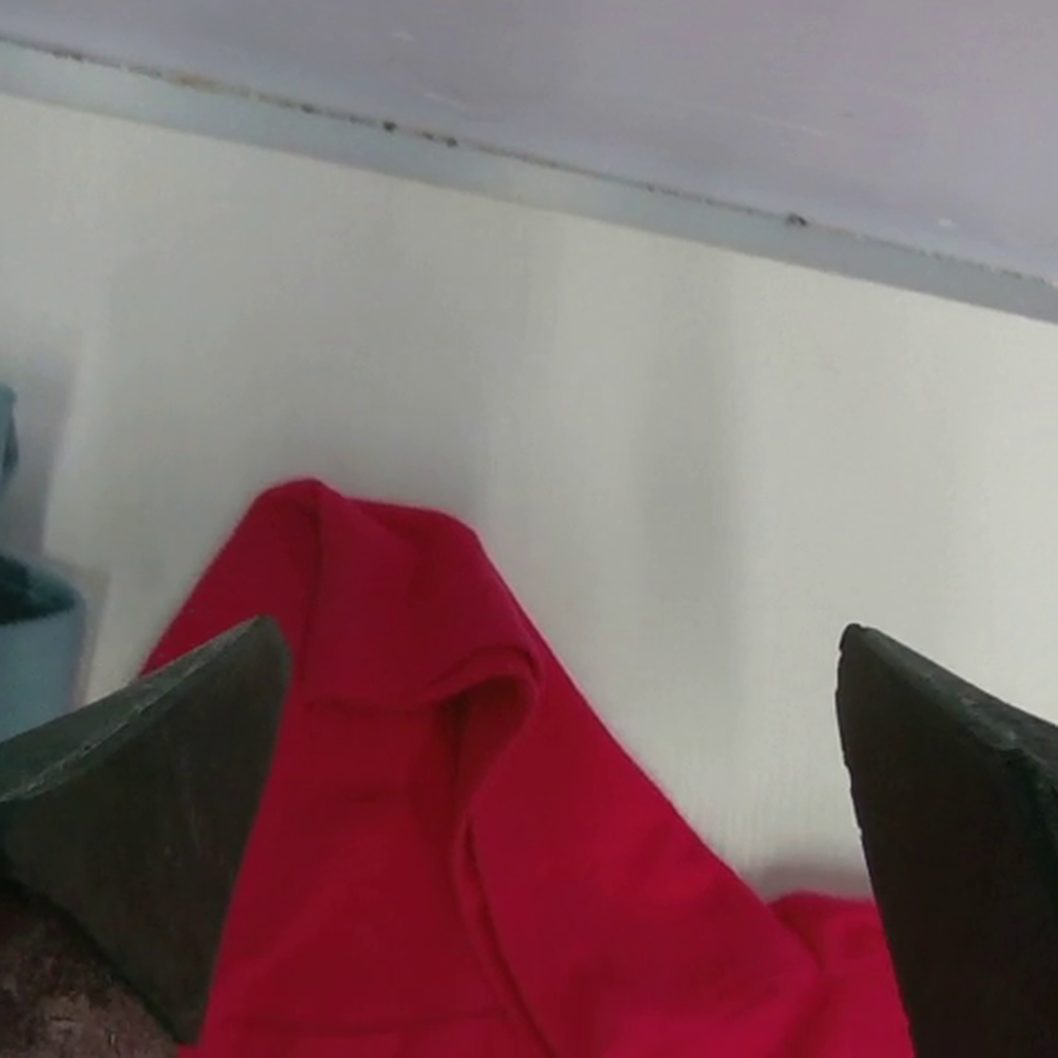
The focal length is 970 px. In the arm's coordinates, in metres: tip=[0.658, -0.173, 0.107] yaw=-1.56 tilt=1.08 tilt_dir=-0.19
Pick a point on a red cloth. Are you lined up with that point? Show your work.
Red cloth: at (491, 907)
Where the gripper would land if lowered vertically: (453, 653)
Error right in the image ≈ 0.016 m
Error up in the image ≈ -0.057 m
Image right, in the arm's axes = (cos(yaw), sin(yaw)) = (cos(-1.56), sin(-1.56)) = (0.011, -1.000)
Image up, in the arm's axes = (-sin(yaw), cos(yaw)) = (1.000, 0.011)
Move = error right × image right + error up × image up = 0.016 × (0.011, -1.000) + (-0.057) × (1.000, 0.011) = (-0.057, -0.017) m
Target = tip + move = (0.658, -0.173) + (-0.057, -0.017) = (0.601, -0.190) m
Distance to move = √((-0.057)² + (-0.017)²) = 0.059 m
Lined up (within 0.02 m)? 0.059 ≥ 0.02, so no
